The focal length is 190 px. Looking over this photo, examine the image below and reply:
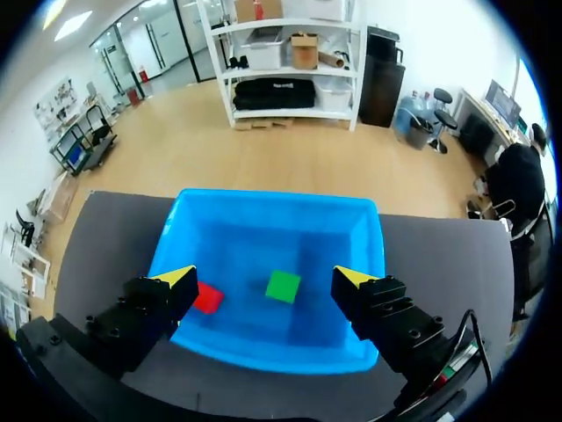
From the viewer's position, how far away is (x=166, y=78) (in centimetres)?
256.7

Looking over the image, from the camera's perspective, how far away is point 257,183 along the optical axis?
124.2 cm

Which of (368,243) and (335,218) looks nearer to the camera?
(368,243)

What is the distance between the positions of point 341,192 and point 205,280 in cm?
108.2

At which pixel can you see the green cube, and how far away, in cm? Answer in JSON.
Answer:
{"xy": [284, 286], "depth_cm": 17.9}

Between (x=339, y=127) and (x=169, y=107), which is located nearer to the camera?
(x=339, y=127)

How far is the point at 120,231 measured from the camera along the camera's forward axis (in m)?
0.281

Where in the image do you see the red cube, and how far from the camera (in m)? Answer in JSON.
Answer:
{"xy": [207, 299], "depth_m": 0.177}

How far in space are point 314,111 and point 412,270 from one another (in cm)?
153.4

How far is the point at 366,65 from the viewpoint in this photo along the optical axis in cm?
108.3

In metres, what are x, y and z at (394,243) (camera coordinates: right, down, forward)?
(0.173, 0.053, 0.216)

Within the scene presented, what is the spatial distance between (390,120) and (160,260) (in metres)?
1.982

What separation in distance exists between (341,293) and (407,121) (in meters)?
1.882

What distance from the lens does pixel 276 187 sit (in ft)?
3.956

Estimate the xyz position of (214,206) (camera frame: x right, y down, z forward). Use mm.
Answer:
(-67, 1, 213)

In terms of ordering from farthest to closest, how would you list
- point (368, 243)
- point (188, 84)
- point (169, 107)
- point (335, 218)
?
point (188, 84) > point (169, 107) > point (335, 218) > point (368, 243)

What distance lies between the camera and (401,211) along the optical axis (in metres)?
1.015

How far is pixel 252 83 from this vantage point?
4.683ft

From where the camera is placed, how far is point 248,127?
5.186ft
